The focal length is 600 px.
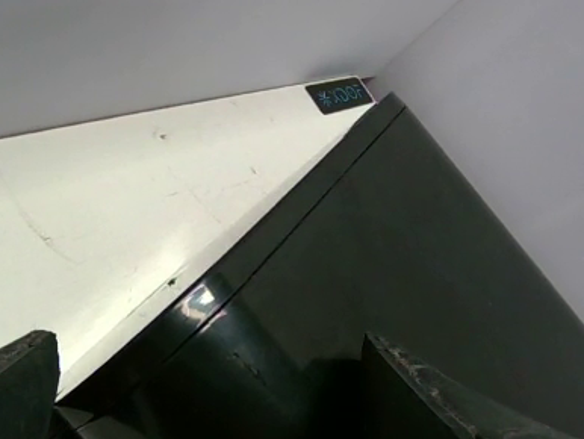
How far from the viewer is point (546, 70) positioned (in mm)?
642

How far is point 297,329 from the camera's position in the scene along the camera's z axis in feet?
0.454

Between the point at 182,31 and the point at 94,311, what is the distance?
6.88 inches

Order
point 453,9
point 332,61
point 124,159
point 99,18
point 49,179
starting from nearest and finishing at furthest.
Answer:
point 99,18
point 49,179
point 124,159
point 332,61
point 453,9

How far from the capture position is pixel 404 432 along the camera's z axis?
0.355 ft

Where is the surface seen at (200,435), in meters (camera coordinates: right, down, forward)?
(-0.019, 0.044, 0.118)

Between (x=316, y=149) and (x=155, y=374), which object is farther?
(x=316, y=149)

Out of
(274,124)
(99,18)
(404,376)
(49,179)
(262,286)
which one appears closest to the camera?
(404,376)

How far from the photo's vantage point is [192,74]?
1.385 ft

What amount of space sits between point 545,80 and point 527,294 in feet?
1.565

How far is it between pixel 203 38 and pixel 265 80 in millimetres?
138

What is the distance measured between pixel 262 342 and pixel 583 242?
62.0 centimetres

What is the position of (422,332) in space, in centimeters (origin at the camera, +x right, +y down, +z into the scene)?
(3.7, 3.3, 17.3)

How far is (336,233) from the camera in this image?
16.6 centimetres

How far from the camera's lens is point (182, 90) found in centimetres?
43.0

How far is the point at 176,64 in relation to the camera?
0.394 meters

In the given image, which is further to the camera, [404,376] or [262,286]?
[262,286]

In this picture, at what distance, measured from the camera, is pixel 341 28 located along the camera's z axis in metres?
0.525

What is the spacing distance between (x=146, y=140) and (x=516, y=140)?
1.421 ft

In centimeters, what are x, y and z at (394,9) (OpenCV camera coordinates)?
(9.0, -18.7, 56.6)

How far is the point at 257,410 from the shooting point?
0.401 ft

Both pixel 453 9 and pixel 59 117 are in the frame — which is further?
pixel 453 9

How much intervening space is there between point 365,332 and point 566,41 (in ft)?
1.900
